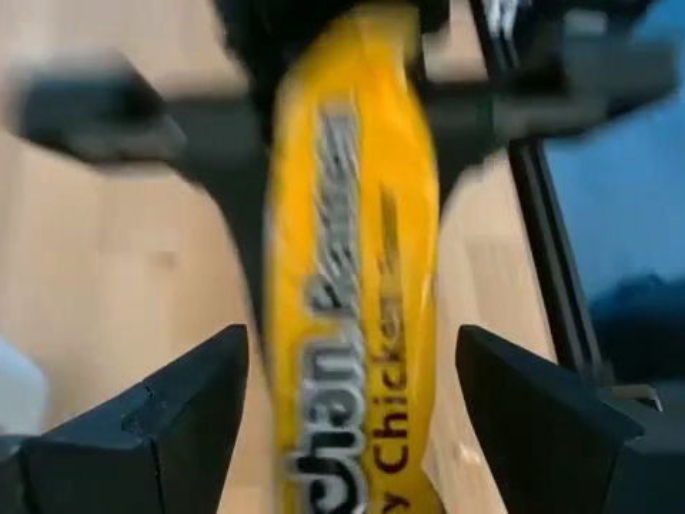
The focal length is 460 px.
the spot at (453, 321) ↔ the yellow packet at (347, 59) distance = 232 mm
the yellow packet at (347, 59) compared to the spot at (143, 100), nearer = the yellow packet at (347, 59)
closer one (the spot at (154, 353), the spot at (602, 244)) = the spot at (154, 353)
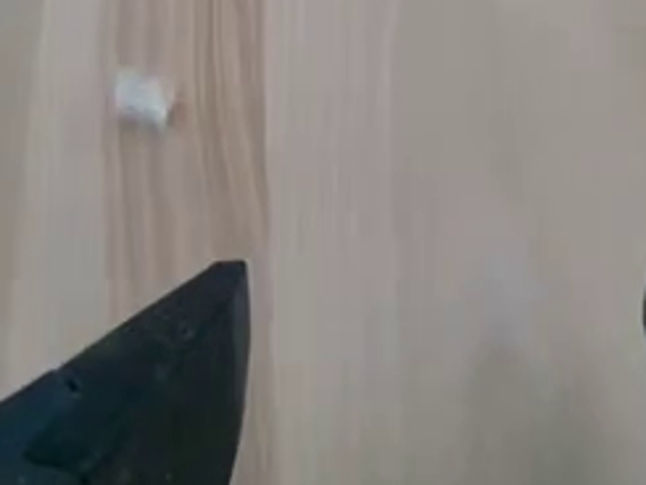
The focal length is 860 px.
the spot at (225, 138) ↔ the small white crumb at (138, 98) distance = 19 mm
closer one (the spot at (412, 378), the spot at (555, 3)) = the spot at (412, 378)
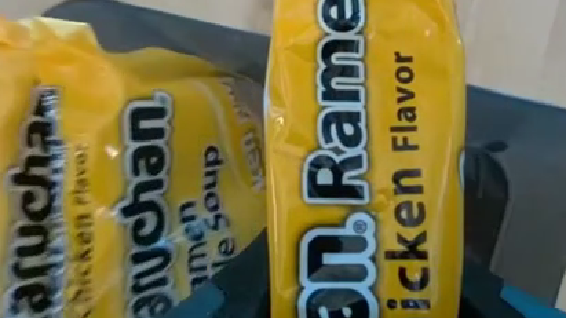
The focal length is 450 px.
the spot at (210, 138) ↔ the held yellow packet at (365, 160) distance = 79 mm
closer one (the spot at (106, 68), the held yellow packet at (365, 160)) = the held yellow packet at (365, 160)
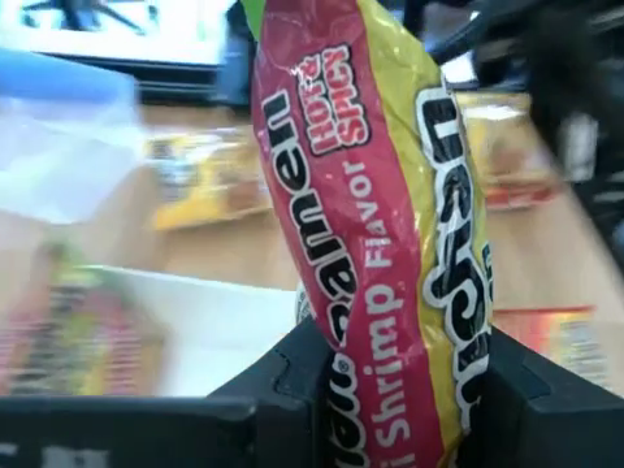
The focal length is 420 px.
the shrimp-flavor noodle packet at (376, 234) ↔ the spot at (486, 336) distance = 27 mm
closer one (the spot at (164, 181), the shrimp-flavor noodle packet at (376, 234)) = the shrimp-flavor noodle packet at (376, 234)
